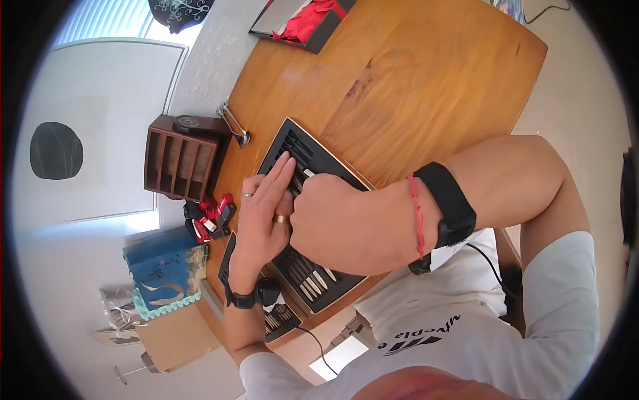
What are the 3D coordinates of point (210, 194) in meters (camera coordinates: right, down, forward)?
(-0.307, -0.014, 0.477)

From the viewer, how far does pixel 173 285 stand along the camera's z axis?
46.5 cm

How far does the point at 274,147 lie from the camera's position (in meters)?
0.311

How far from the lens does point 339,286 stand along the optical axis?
0.279 m

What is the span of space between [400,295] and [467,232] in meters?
0.349

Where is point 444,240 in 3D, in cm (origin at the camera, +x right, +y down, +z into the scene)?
(8.5, 3.0, 12.8)

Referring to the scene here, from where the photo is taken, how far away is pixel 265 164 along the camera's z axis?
1.074 feet

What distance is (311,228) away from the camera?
0.594 ft

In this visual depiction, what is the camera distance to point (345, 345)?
57.0 cm

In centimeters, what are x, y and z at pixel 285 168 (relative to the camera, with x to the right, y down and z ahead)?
(-5.9, -4.4, 28.2)

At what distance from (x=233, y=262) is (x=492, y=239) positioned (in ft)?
1.704

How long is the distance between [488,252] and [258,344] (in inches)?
20.01

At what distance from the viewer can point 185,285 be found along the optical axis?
55.7 centimetres

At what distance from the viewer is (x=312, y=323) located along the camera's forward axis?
35.0 cm

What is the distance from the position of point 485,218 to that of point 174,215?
2.416 ft

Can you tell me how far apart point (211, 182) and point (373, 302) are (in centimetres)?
52.0

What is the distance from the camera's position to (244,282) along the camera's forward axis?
277mm
